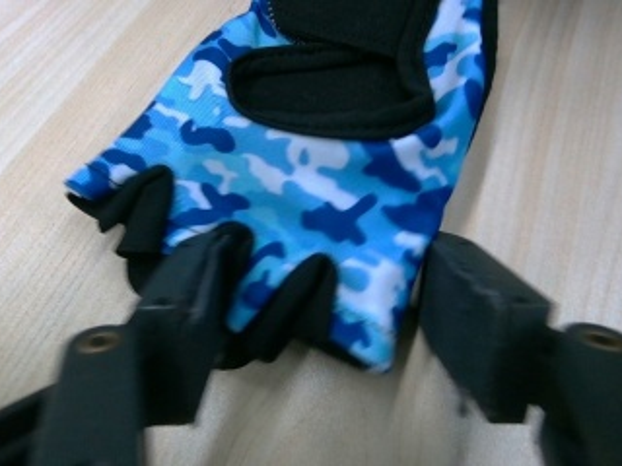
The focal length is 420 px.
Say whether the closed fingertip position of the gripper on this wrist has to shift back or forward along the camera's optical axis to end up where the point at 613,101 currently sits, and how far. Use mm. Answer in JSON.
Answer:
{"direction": "forward", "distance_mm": 24}

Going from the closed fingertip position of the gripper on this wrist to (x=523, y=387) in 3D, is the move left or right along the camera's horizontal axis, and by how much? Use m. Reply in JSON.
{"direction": "right", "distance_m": 0.032}

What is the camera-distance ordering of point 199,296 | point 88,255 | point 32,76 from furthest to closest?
point 32,76
point 88,255
point 199,296

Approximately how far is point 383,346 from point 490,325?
0.026 metres

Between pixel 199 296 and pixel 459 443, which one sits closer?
pixel 199 296

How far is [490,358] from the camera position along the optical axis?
0.230ft

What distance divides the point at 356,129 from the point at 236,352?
0.061 meters

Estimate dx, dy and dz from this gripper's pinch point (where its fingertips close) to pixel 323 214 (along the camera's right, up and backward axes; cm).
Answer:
(0.0, 1.2, 1.3)

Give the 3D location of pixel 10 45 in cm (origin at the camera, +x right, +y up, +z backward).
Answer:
(-11.9, 7.4, -15.9)

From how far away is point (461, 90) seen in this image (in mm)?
101

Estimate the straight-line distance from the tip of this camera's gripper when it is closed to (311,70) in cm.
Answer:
5.3

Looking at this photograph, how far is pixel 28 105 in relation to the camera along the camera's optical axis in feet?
0.476

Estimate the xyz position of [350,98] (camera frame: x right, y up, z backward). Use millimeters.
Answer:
(10, 36, -112)

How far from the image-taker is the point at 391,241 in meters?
0.088

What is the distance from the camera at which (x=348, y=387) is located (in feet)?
0.339

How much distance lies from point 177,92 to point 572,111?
121 millimetres

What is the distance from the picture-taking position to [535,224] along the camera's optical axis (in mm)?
121

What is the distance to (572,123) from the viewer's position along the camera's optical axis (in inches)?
5.30

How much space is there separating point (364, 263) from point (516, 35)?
0.113 meters

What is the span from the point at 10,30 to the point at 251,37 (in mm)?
115

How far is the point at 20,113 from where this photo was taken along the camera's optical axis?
143 millimetres

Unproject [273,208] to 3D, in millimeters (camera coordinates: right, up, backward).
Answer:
(-9, 6, -103)

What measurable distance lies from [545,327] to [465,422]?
0.042 meters

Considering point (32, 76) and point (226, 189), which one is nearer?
point (226, 189)

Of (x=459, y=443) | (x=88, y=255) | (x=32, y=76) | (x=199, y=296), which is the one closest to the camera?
(x=199, y=296)

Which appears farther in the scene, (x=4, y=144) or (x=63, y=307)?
(x=4, y=144)

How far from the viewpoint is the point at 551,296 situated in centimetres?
11.2
